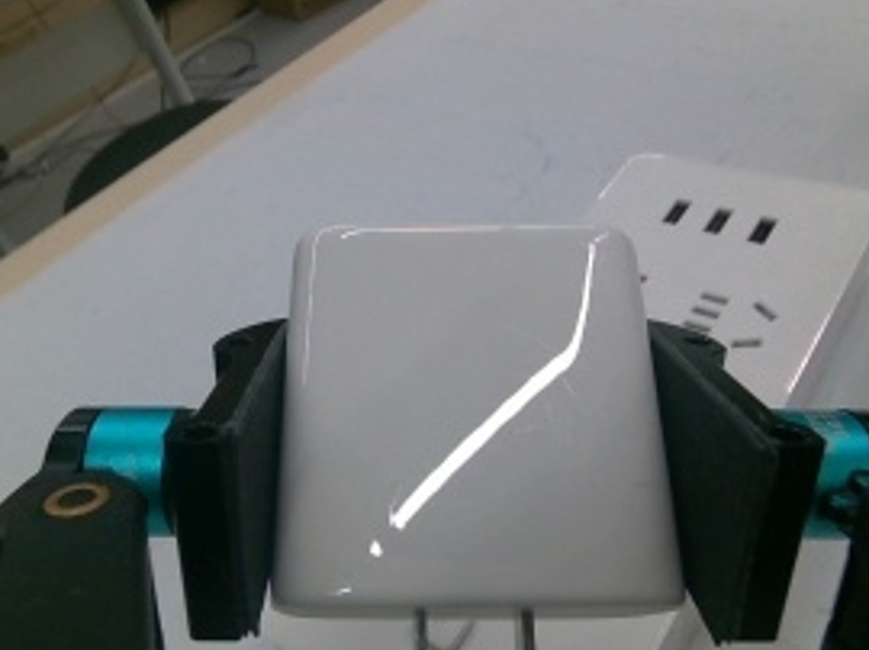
Q: If someone blew on the power strip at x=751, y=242 from the side facing away from the middle of the photo, which way would it drift in the image, right or left? Format: JSON
A: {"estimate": "left"}
Q: If the glossy white plug adapter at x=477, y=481 were nudged slightly rightward in the image, would it get farther sideways from the power strip? Format: JSON
A: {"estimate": "no"}
Q: If the glossy white plug adapter and the power strip were towed in a line straight toward the camera, would the power strip be in front? Format: JSON
A: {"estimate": "no"}
